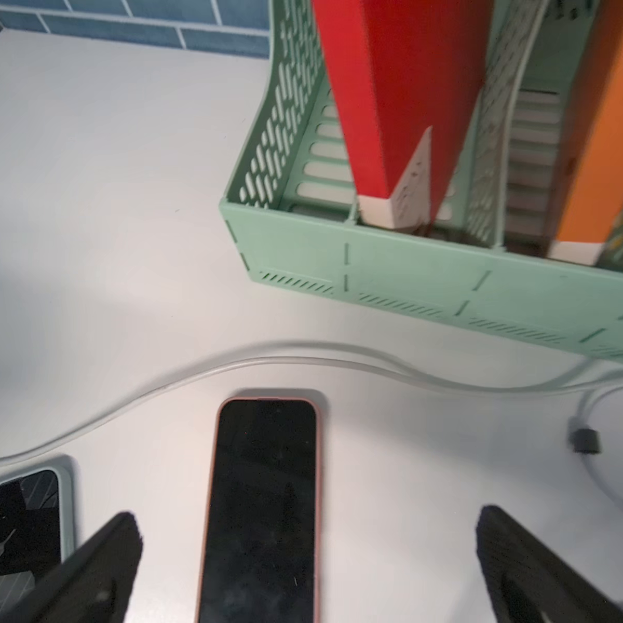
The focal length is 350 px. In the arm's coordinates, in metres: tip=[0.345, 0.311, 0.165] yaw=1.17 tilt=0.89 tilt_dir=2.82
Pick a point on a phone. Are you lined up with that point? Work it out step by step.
Phone: at (264, 517)
Going straight down, the gripper lands at: (324, 506)
Offset right in the picture ≈ -0.038 m
Offset up in the picture ≈ -0.007 m
Picture right, in the arm's axes = (cos(yaw), sin(yaw)) = (cos(1.17), sin(1.17)) = (0.390, 0.921)
Picture up, in the arm's axes = (-sin(yaw), cos(yaw)) = (-0.921, 0.390)
Move = offset right × picture right + offset up × picture up = -0.038 × (0.390, 0.921) + (-0.007) × (-0.921, 0.390) = (-0.008, -0.038) m
Goal = tip + move = (0.345, 0.311) + (-0.008, -0.038) = (0.337, 0.273) m
Distance to move = √((-0.008)² + (-0.038)²) = 0.039 m
Lined up (within 0.02 m)? 0.039 ≥ 0.02, so no
